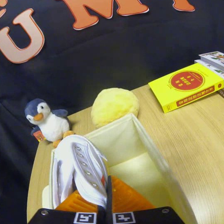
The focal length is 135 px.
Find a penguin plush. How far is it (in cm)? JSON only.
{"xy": [48, 122], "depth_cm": 49.2}
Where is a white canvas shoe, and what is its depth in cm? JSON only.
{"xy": [81, 166], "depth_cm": 12.7}
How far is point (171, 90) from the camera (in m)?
0.425
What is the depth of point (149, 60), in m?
0.573
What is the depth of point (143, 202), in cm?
8.6
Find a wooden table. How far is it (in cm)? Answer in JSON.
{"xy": [207, 141], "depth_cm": 28.8}
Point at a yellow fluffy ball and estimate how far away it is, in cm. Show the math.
Location: (114, 105)
Endpoints: (90, 111), (137, 97)
Size in the image = √((137 − 90)² + (111 − 97)²) = 49 px
True size ≈ 15.8 cm
Distance = focal length × true size / size in the image = 135 × 15.8 / 49 = 43.5 cm
